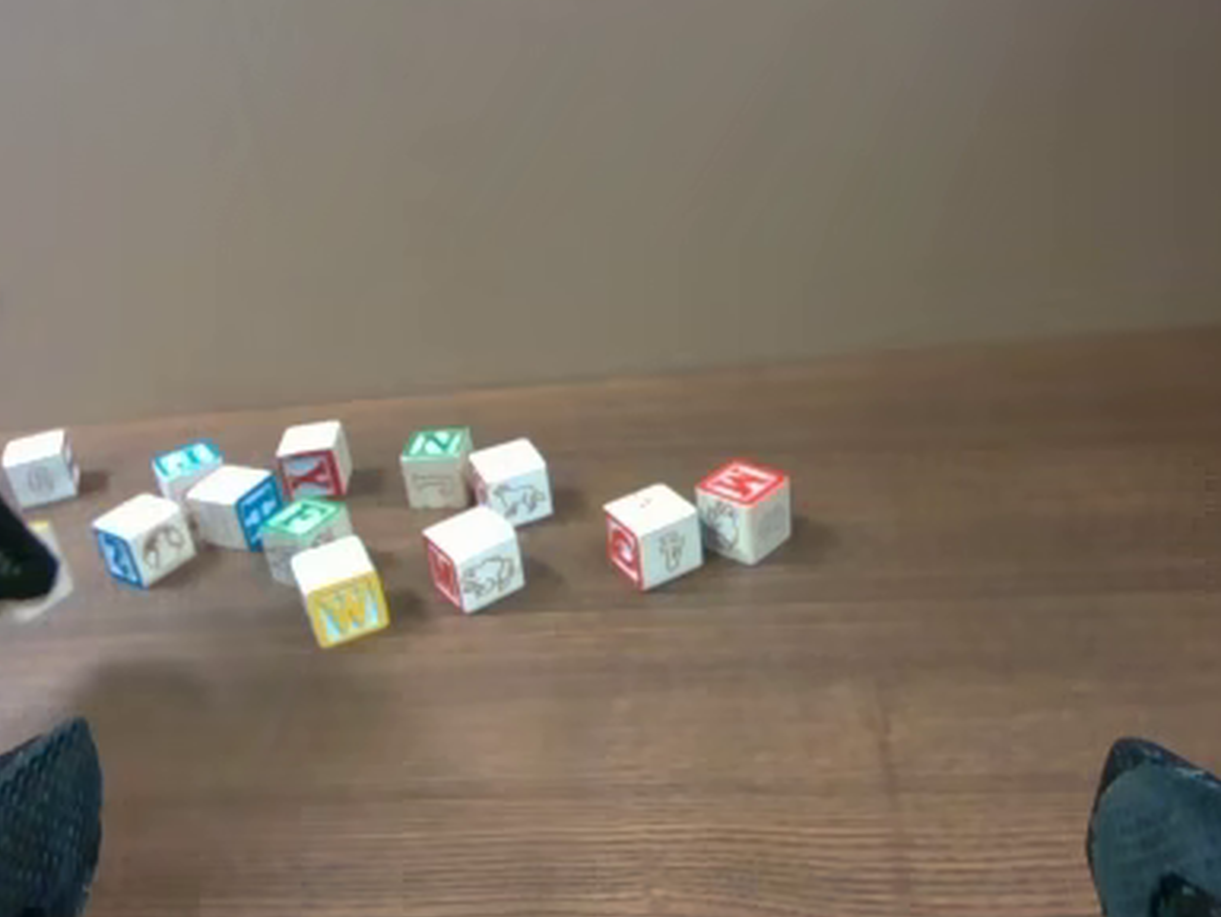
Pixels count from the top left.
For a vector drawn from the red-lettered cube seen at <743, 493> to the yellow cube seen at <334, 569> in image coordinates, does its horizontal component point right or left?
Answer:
left
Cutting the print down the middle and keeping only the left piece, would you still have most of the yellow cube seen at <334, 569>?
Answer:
yes
